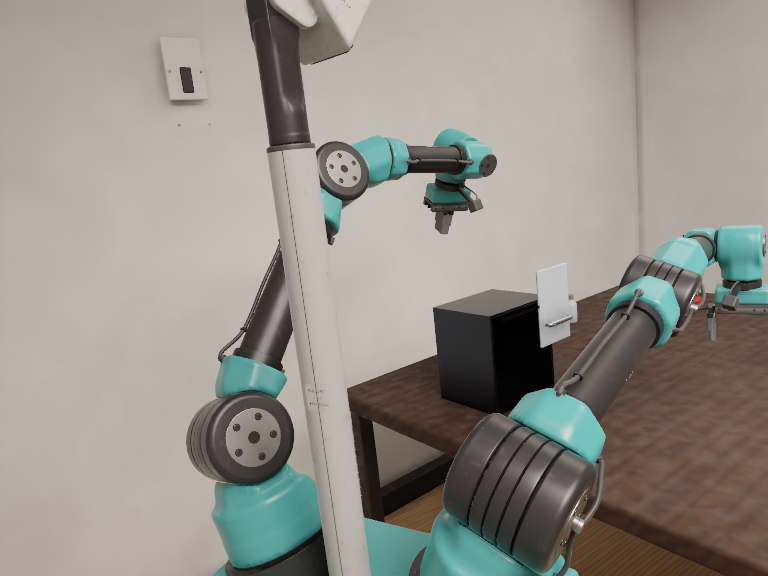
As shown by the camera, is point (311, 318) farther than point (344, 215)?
No

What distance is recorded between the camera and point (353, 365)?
2.27 meters

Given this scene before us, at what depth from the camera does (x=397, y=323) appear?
2.39 m

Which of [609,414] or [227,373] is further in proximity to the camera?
[609,414]

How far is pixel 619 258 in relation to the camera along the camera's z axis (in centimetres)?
343.0

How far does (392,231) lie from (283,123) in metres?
1.75

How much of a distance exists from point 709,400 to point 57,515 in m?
1.79

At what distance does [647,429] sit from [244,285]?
4.260ft

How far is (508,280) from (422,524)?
120.3cm

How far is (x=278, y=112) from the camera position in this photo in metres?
0.59

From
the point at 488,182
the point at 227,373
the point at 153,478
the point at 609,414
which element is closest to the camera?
the point at 227,373

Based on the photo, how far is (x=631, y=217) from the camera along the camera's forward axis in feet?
11.40

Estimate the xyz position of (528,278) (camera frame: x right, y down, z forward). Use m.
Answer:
(0.731, -0.048, 2.909)

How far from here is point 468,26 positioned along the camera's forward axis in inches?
98.57

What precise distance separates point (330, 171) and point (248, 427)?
440mm

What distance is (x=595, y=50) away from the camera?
10.177 feet

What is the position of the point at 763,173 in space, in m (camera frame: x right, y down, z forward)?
(1.954, -0.590, 2.961)

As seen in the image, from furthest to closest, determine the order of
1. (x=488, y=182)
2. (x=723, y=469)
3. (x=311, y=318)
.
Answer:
(x=488, y=182) → (x=723, y=469) → (x=311, y=318)

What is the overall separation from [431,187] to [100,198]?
986mm

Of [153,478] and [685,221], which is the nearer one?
[153,478]

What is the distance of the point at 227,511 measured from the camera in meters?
0.78

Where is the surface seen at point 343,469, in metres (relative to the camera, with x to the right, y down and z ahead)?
(-0.047, 0.212, 0.670)

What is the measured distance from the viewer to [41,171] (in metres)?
1.56
